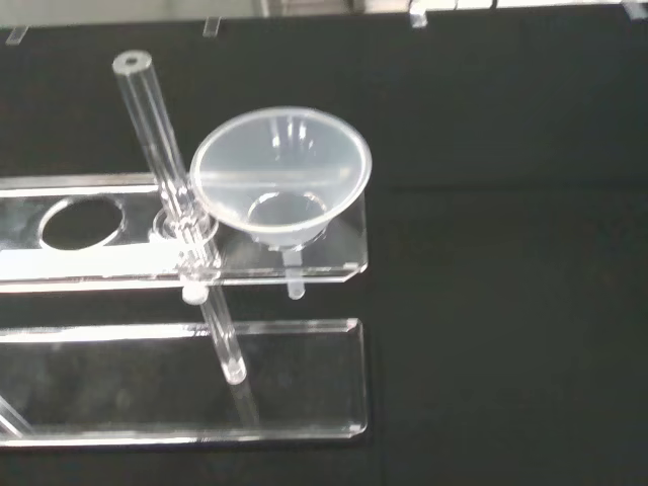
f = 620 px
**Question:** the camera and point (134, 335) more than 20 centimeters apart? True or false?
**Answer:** True

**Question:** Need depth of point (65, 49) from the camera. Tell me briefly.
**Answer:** Around 79 centimeters.

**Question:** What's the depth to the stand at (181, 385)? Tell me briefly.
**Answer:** The camera is 47 centimeters from the stand at (181, 385).

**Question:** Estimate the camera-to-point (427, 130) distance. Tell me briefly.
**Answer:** The depth is 66 centimeters.

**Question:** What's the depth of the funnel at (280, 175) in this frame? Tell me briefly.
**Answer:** It's 34 centimeters away.

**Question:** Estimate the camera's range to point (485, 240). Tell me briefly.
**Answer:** 56 centimeters.

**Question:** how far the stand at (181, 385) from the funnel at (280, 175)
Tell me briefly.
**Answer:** Around 22 centimeters, point to point.

